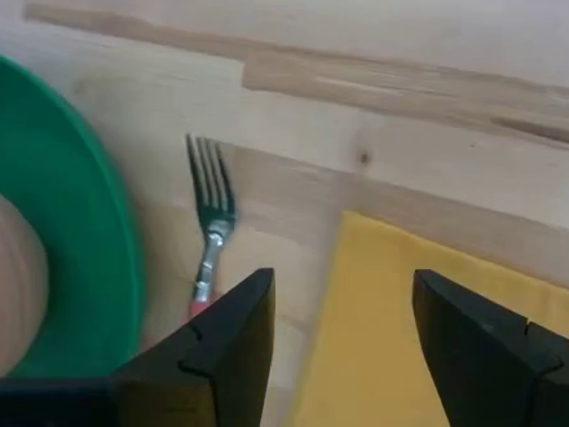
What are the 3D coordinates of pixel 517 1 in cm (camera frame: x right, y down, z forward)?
(10.2, -9.2, 17.6)

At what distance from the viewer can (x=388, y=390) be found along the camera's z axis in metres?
0.230

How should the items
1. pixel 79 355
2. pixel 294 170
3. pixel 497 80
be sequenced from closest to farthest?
pixel 497 80, pixel 294 170, pixel 79 355

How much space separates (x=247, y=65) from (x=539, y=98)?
14.4cm

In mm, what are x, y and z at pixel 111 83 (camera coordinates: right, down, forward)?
(-102, -77, 258)

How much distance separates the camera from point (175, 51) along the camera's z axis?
9.43 inches

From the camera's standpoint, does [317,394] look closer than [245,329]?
No

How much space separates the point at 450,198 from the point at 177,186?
0.505 feet

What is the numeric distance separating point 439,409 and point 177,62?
23.9cm

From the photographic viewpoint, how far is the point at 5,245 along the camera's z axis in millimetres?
237

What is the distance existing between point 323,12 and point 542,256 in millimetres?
158

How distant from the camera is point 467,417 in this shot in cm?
7.7

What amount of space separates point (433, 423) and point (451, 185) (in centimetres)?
13.2

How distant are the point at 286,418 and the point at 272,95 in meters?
0.190

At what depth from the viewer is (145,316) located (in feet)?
0.918

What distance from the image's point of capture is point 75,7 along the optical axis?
258 millimetres

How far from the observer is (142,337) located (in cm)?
28.4

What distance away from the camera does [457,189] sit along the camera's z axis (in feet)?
0.649

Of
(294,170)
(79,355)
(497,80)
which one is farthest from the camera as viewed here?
(79,355)

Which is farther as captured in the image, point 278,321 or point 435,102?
point 278,321

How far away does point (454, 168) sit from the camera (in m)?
0.197

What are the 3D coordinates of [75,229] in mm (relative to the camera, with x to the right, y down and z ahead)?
(-135, 11, 284)

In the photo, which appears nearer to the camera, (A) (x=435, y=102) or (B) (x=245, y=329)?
(B) (x=245, y=329)
